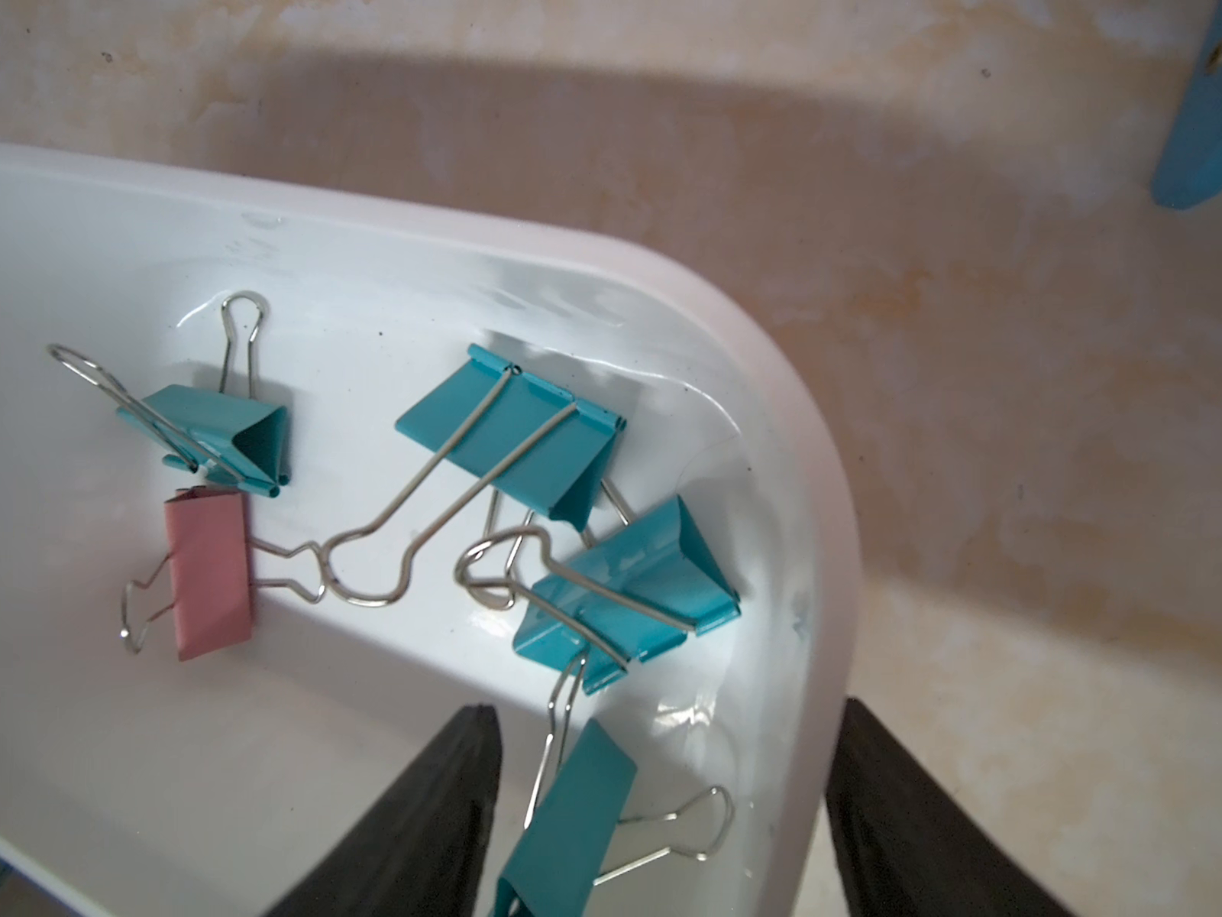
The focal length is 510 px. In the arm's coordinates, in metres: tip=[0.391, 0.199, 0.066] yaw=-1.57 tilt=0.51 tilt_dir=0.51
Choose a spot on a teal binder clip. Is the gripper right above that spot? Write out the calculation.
Teal binder clip: pixel (223, 434)
Spot straight below the gripper: (701, 635)
Offset right in the image ~ -0.155 m
Offset up in the image ~ 0.054 m
Image right, in the arm's axes = (cos(yaw), sin(yaw)) = (cos(-1.57), sin(-1.57)) = (0.001, -1.000)
Image up, in the arm's axes = (-sin(yaw), cos(yaw)) = (1.000, 0.001)
Move = offset right * image right + offset up * image up = -0.155 * (0.001, -1.000) + 0.054 * (1.000, 0.001) = (0.054, 0.155) m
Target = tip + move = (0.391, 0.199) + (0.054, 0.155) = (0.445, 0.354) m
Length of the move = sqrt(0.054**2 + 0.155**2) = 0.164 m
Lined up (within 0.02 m)? 0.164 >= 0.02, so no
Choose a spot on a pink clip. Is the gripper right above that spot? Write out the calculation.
Pink clip: pixel (208, 552)
Spot straight below the gripper: (701, 635)
Offset right in the image ~ -0.174 m
Offset up in the image ~ 0.015 m
Image right, in the arm's axes = (cos(yaw), sin(yaw)) = (cos(-1.57), sin(-1.57)) = (0.001, -1.000)
Image up, in the arm's axes = (-sin(yaw), cos(yaw)) = (1.000, 0.001)
Move = offset right * image right + offset up * image up = -0.174 * (0.001, -1.000) + 0.015 * (1.000, 0.001) = (0.015, 0.174) m
Target = tip + move = (0.391, 0.199) + (0.015, 0.174) = (0.406, 0.373) m
Length of the move = sqrt(0.015**2 + 0.174**2) = 0.175 m
Lined up (within 0.02 m)? 0.175 >= 0.02, so no
